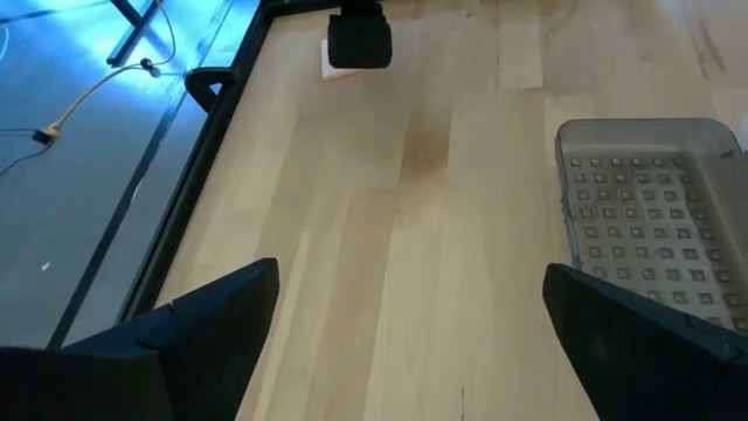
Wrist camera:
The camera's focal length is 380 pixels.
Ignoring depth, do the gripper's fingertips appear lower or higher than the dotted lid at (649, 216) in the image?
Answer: Lower
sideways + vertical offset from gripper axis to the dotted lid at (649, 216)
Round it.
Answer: Right by 21 cm, down by 5 cm
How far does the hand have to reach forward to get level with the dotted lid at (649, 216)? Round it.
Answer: 19 cm
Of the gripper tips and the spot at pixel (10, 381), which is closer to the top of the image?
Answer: The gripper tips
